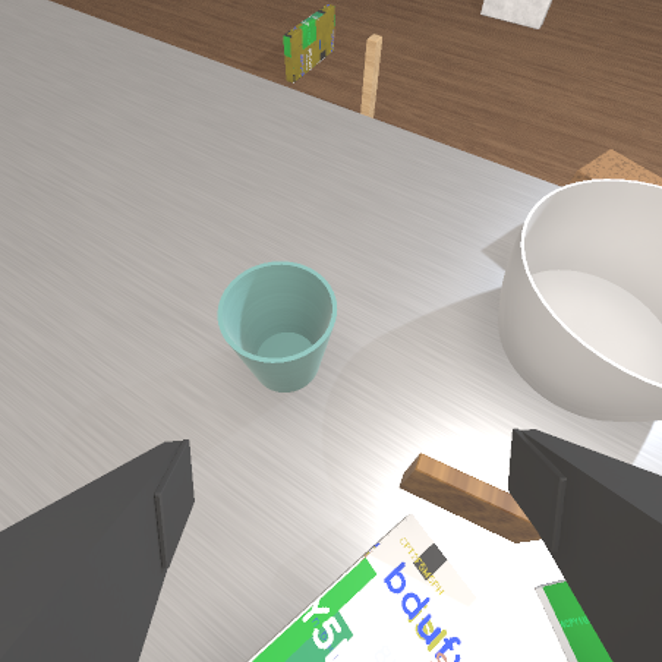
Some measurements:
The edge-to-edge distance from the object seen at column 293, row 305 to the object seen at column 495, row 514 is 8.2 centimeters.
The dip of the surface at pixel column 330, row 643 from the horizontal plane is 0 deg.
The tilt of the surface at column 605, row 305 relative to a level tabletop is 0 deg.
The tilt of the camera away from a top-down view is 29 deg.
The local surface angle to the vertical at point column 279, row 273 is 9 deg.
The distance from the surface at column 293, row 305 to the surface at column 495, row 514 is 18.4 centimeters.
